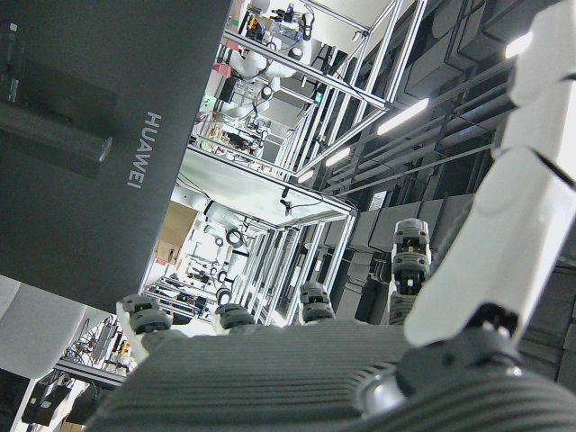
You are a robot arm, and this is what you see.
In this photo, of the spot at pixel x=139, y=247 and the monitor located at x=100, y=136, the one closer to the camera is the monitor located at x=100, y=136.
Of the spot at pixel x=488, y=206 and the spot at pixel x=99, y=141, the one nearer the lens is the spot at pixel x=488, y=206.
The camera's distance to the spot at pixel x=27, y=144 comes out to 0.559 metres.
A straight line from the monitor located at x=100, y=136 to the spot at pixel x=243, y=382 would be 0.482 metres long.
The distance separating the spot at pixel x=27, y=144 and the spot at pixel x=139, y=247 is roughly 0.200 metres.
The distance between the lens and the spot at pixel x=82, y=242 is 0.604 metres.
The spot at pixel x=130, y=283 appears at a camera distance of 0.629 metres.
